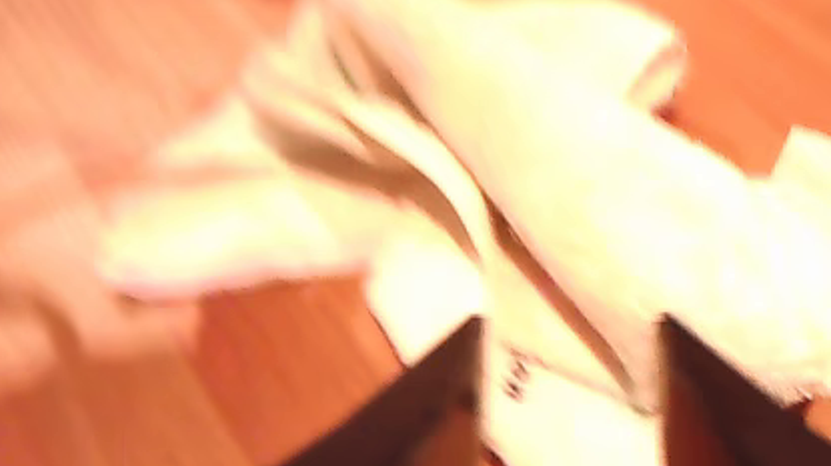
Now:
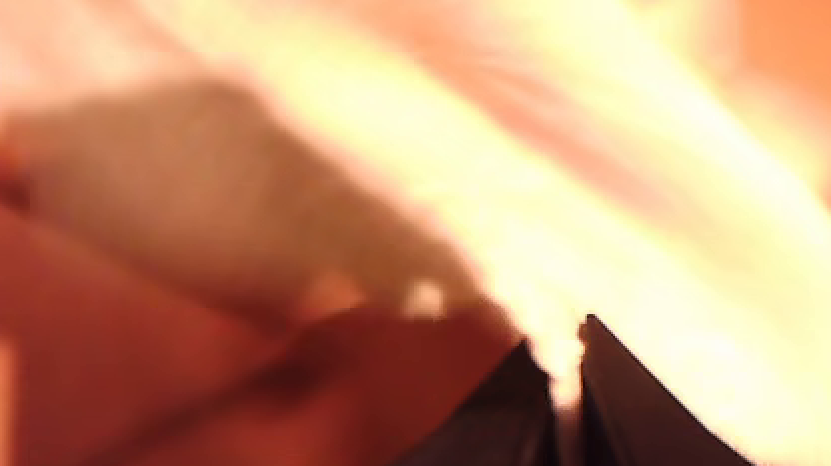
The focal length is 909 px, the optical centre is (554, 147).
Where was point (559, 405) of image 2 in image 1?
moved
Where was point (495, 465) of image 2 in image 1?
on the gripper
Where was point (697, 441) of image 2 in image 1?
on the gripper
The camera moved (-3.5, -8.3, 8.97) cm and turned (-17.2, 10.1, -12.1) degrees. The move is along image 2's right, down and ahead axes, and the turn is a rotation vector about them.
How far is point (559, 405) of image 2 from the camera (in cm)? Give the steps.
In image 1: it moved, so can't triangulate
Depth ~ 11.4 cm
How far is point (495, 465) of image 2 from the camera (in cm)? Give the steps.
In image 1: it moves with the camera, so can't triangulate
Depth ~ 8.8 cm
